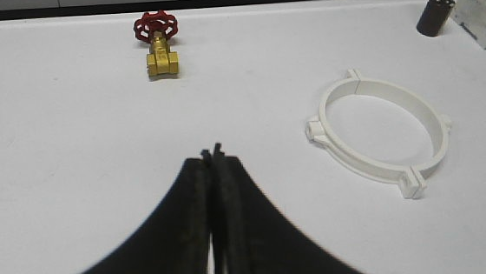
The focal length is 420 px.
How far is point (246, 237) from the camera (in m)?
0.08
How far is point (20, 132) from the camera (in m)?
0.41
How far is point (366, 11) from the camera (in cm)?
58.6
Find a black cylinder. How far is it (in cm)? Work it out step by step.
Pixel: (436, 11)
Edge pixels: (424, 10), (445, 20)
Size in the image = sqrt((445 - 424)**2 + (20 - 10)**2) = 23 px
True size ~ 2.9 cm
Depth = focal length * true size / size in the image = 420 * 2.9 / 23 = 53.0 cm
